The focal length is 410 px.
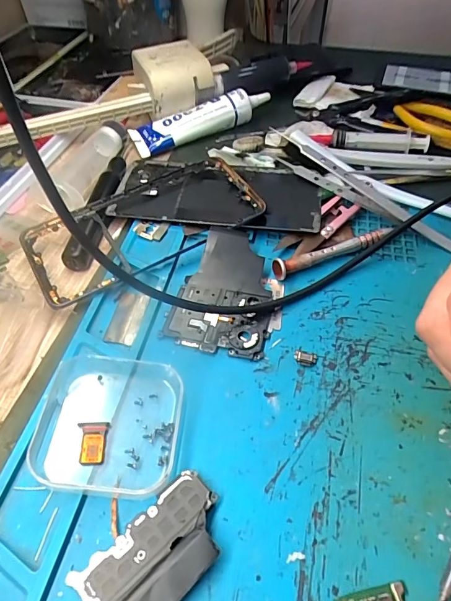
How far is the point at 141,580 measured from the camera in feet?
0.520

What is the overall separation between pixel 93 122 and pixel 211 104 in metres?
0.109

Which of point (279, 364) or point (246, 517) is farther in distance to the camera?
point (279, 364)

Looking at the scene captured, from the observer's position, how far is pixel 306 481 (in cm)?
18.7

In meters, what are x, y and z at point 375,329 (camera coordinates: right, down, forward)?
(0.088, 0.017, 0.240)

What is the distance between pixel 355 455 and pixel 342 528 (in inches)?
1.29

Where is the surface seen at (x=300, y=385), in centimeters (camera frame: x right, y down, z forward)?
(4.0, 4.5, 21.8)

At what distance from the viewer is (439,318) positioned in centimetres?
18.3

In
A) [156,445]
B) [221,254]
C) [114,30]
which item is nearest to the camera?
[156,445]

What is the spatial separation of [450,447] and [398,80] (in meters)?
0.396

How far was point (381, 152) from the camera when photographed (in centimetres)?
35.5

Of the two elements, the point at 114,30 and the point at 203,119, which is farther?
the point at 114,30

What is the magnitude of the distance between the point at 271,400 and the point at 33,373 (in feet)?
0.438

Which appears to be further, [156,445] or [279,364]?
[279,364]

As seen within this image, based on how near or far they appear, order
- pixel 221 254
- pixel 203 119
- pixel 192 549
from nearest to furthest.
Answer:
pixel 192 549, pixel 221 254, pixel 203 119

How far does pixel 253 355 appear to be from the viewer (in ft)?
0.746

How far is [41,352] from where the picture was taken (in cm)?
23.9

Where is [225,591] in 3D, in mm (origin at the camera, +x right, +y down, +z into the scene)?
(0, 114, 161)

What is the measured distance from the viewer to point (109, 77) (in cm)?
45.0

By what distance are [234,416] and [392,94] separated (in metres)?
0.367

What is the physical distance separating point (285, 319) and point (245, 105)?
234 millimetres

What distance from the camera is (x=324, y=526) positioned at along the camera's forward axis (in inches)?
6.89

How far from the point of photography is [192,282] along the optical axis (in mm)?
261
